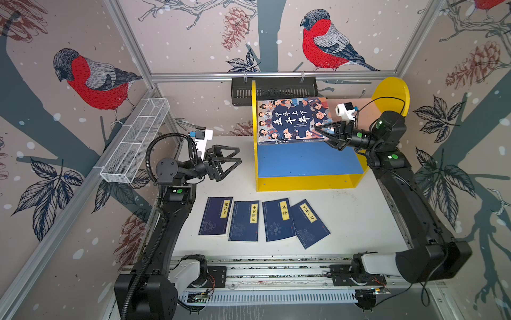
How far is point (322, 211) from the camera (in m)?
0.912
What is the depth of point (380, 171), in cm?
52.1
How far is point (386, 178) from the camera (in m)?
0.503
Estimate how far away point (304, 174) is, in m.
0.882
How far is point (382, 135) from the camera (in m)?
0.520
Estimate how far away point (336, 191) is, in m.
0.988
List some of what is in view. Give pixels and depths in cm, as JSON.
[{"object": "rightmost tilted blue book", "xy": [308, 226], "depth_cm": 85.8}]
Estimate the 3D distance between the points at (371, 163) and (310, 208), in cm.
44.5
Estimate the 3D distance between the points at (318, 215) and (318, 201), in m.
0.077
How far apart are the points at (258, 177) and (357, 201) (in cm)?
50.7
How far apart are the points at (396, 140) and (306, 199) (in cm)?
52.3
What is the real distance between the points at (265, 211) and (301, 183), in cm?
23.9
